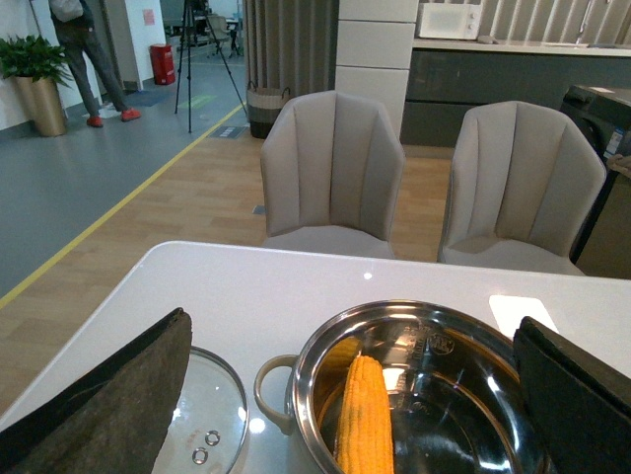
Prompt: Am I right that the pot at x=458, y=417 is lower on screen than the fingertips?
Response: Yep

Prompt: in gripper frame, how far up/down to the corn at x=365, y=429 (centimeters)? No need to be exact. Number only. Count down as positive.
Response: 24

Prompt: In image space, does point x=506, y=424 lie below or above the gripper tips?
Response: Below

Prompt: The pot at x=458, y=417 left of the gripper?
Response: Nope

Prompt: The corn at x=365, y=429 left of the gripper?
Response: Nope

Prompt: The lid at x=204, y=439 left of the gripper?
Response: Yep

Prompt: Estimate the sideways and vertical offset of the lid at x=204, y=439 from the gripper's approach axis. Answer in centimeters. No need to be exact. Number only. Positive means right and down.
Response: (-13, 35)

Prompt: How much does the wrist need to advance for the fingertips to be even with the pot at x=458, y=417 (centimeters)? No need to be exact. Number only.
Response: 20

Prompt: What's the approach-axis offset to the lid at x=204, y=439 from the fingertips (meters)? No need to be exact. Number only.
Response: 0.20

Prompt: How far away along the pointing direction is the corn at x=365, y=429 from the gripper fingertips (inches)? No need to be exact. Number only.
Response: 5

